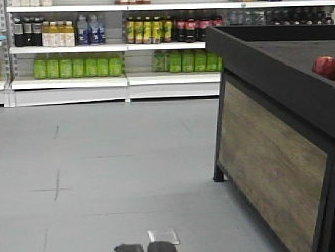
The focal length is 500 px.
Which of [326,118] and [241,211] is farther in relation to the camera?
[241,211]

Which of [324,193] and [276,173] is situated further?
[276,173]

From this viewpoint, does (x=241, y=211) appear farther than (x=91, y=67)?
No

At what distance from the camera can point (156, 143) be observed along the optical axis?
10.204 ft

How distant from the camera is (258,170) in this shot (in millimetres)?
1977

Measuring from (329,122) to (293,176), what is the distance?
1.441ft

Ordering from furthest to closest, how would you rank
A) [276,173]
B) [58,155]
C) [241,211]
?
[58,155], [241,211], [276,173]

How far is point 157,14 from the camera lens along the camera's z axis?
164.78 inches

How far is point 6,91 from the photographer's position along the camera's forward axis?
12.557 feet

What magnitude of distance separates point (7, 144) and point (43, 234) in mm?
1197

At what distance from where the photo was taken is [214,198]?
2377 mm

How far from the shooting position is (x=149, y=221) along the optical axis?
2.152 m

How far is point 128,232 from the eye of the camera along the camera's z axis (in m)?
2.054

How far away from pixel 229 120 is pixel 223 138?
147 mm

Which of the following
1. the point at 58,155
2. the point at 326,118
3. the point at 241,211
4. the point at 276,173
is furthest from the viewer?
the point at 58,155

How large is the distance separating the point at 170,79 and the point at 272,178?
2.327 m

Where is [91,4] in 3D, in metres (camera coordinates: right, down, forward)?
(-0.625, -0.985, 4.093)

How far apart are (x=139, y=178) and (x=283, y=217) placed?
3.258 ft

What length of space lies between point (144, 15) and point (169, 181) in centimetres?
201.2

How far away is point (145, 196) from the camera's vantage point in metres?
2.380

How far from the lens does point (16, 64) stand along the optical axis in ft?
13.525

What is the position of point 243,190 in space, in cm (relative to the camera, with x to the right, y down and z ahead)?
(32.4, 27.7, 216.0)

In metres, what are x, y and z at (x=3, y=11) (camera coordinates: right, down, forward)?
(-1.318, -0.916, 4.005)
